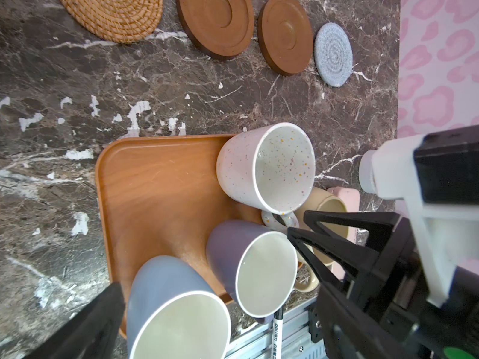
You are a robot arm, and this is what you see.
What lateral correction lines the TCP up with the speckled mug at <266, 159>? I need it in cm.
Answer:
7 centimetres right, more or less.
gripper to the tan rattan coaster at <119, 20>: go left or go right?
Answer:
Left, no doubt.
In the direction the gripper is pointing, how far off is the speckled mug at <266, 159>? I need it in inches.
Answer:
Still 7 inches.
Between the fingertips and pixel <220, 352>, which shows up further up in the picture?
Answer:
The fingertips are further up in the picture.
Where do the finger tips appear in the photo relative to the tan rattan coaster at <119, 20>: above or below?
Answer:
In the photo, the finger tips are below the tan rattan coaster at <119, 20>.
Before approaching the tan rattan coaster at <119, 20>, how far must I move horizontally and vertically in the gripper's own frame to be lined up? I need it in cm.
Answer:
It's 10 centimetres left and 13 centimetres up.
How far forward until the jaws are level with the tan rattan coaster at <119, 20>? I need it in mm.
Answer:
About 201 millimetres, forward only.
